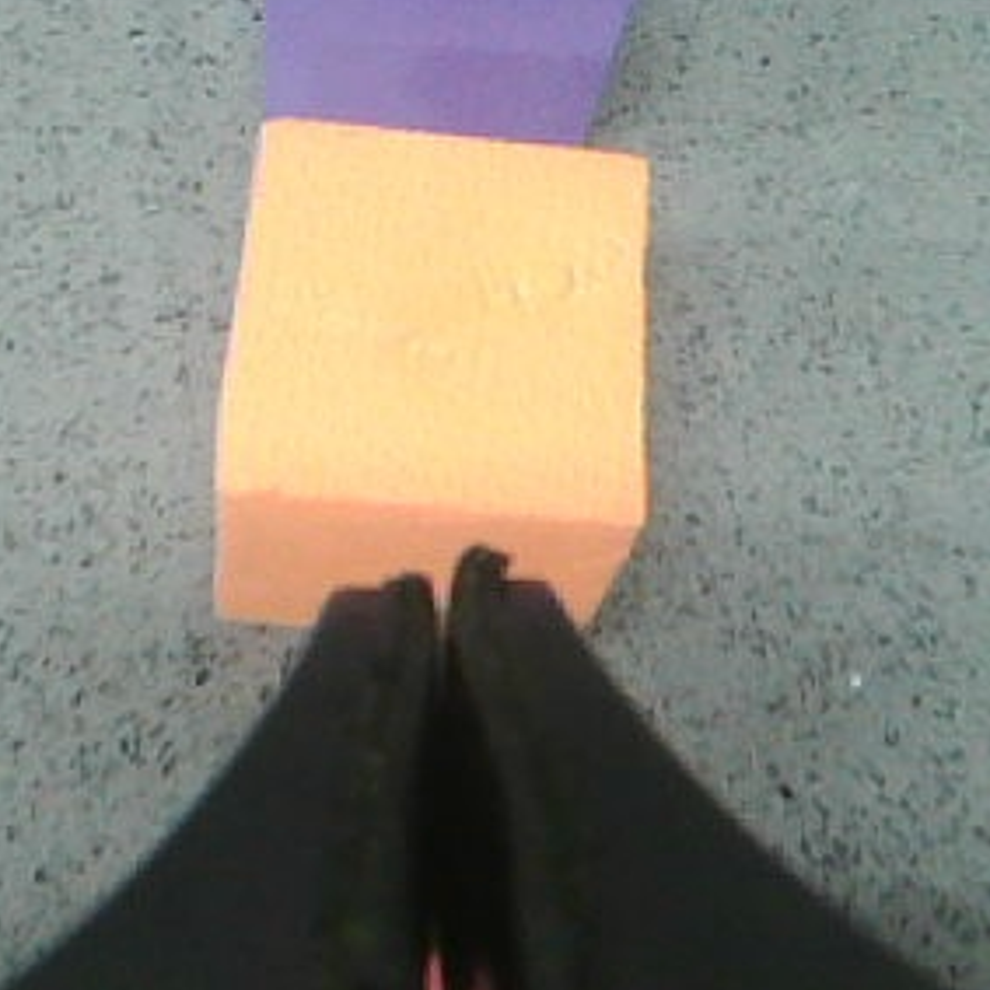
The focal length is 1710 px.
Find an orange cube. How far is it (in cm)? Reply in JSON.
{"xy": [439, 323], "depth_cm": 24.6}
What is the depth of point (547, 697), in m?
0.10
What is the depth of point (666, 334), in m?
0.32
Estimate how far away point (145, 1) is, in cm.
34.0
